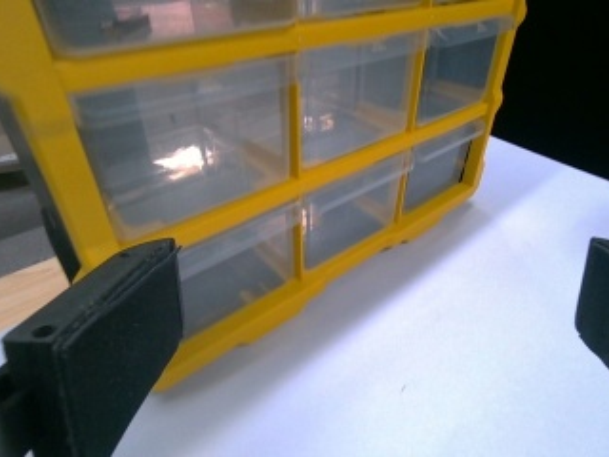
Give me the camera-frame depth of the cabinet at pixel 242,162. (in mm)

247mm

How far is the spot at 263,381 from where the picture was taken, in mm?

292mm

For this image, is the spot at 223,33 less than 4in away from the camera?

no

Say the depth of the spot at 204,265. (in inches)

10in

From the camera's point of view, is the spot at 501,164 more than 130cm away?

no

